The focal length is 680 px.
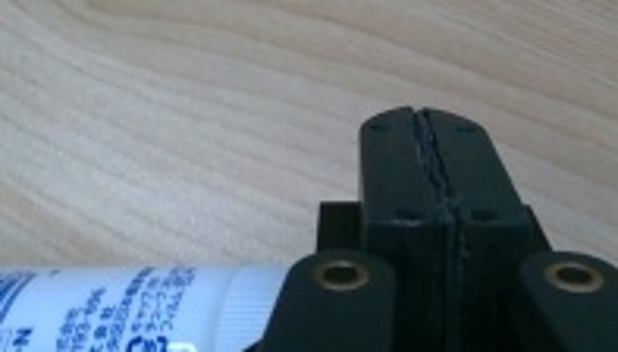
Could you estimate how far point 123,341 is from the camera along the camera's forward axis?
0.098 metres

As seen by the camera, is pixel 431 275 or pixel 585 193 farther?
pixel 585 193

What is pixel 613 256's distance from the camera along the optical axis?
132 mm

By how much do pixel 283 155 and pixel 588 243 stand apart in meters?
0.066

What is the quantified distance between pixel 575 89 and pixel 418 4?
0.043 metres

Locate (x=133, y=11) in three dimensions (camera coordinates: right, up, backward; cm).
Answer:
(-4.4, 4.1, -17.1)

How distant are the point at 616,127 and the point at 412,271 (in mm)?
88

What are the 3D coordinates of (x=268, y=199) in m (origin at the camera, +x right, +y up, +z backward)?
(-0.008, -0.005, -0.146)

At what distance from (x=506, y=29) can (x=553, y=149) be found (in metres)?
0.033

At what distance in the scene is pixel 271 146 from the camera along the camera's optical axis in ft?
0.495

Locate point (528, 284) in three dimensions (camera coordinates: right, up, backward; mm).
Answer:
(23, -11, -69)

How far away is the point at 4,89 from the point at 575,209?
0.132 metres

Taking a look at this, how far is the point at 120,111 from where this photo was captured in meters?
0.159

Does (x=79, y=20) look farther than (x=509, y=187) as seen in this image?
Yes

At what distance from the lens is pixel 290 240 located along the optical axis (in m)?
0.141

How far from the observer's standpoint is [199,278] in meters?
0.101

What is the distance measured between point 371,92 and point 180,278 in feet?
0.232

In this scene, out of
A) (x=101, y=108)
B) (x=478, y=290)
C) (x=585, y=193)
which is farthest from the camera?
(x=101, y=108)

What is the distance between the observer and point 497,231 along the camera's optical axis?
7.7 cm

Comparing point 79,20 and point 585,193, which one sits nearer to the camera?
point 585,193

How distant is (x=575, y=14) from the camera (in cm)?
15.7

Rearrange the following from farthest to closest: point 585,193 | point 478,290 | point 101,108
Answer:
point 101,108 → point 585,193 → point 478,290

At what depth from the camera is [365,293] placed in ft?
0.227
